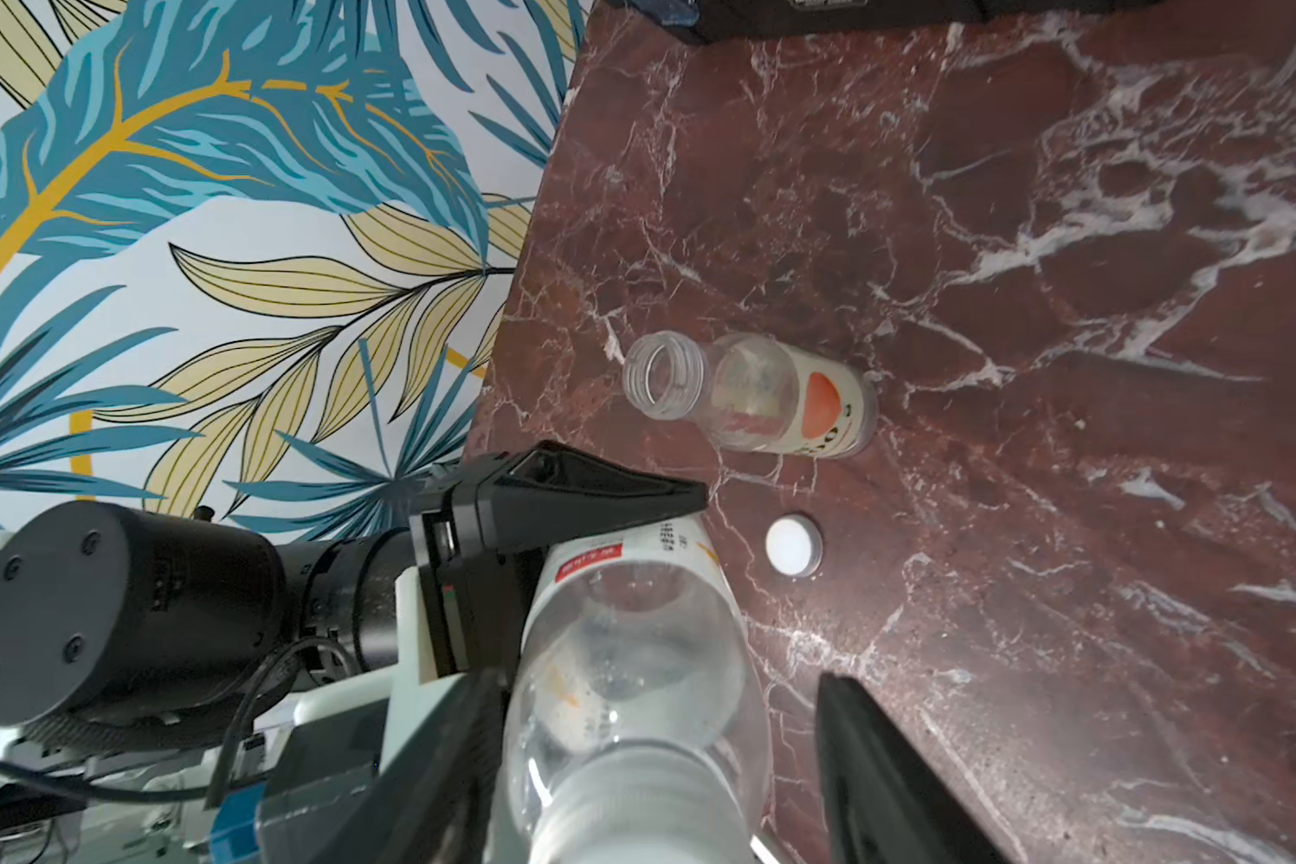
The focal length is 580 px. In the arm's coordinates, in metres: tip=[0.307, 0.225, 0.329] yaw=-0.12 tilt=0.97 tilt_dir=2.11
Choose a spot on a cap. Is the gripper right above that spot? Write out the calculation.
Cap: at (635, 839)
Going straight down, the gripper lands at: (1039, 585)
Error right in the picture ≈ -0.003 m
Error up in the picture ≈ -0.018 m
Picture right, in the arm's axes = (cos(yaw), sin(yaw)) = (cos(-0.12), sin(-0.12)) = (0.993, -0.120)
Picture up, in the arm's axes = (-sin(yaw), cos(yaw)) = (0.120, 0.993)
Move = error right · picture right + error up · picture up = -0.003 · (0.993, -0.120) + (-0.018) · (0.120, 0.993) = (-0.005, -0.018) m
Target = tip + move = (0.307, 0.225) + (-0.005, -0.018) = (0.302, 0.207) m
Length of the move = √((-0.005)² + (-0.018)²) = 0.019 m
Lined up (within 0.02 m)? 0.019 < 0.02, so yes
